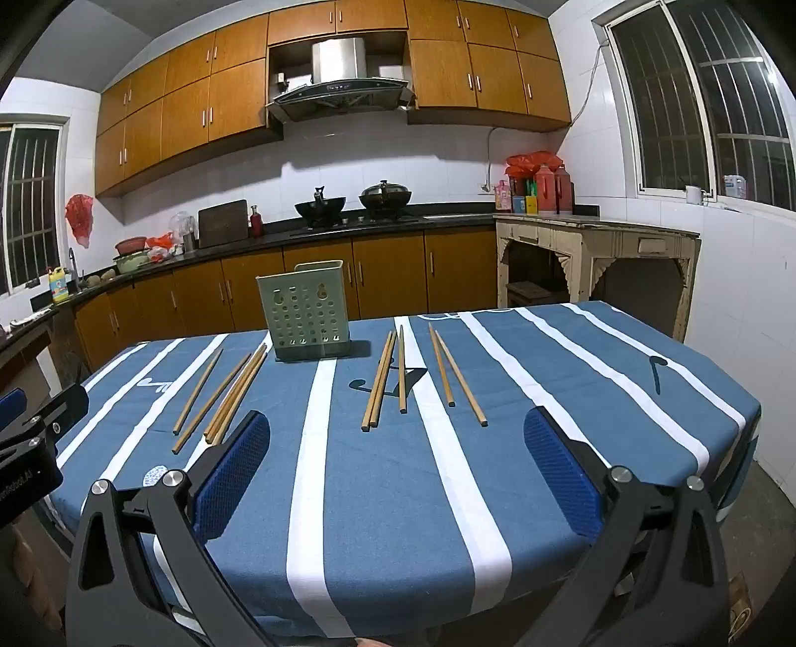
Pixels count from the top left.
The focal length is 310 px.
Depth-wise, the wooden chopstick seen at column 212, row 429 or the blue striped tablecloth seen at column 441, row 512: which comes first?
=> the blue striped tablecloth
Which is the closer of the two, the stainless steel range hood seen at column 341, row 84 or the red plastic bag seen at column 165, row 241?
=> the stainless steel range hood
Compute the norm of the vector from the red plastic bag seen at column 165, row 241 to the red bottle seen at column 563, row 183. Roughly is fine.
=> around 2927mm
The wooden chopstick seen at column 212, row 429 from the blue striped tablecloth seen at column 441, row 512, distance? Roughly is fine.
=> around 273mm
